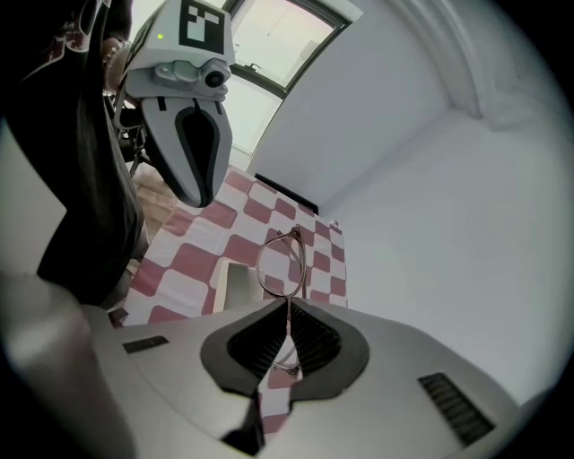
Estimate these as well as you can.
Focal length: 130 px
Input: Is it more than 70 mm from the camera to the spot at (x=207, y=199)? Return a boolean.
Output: true
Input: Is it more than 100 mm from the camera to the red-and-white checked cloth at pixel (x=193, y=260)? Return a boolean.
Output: true
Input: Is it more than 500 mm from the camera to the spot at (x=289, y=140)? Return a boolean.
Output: true
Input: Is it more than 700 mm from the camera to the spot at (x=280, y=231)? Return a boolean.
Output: false
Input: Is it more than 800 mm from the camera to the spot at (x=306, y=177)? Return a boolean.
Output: true
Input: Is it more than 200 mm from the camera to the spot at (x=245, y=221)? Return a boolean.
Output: true
